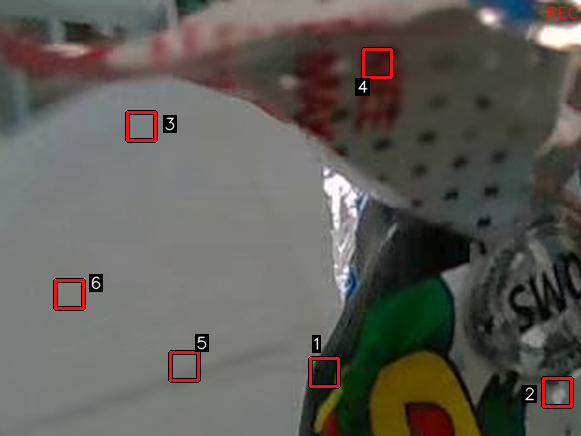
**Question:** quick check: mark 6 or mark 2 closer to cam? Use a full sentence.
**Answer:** Between mark 6 and mark 2, the lens is nearest to mark 2.

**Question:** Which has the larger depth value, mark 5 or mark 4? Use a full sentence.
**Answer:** Of mark 5 and mark 4, the camera is farther from mark 5.

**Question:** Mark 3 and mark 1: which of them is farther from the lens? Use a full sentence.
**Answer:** Comparing how far mark 3 and mark 1 are from the camera, the farther is mark 3.

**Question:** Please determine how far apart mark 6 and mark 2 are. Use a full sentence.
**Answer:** A straight line from mark 6 to mark 2 would be 12.7 cm long.

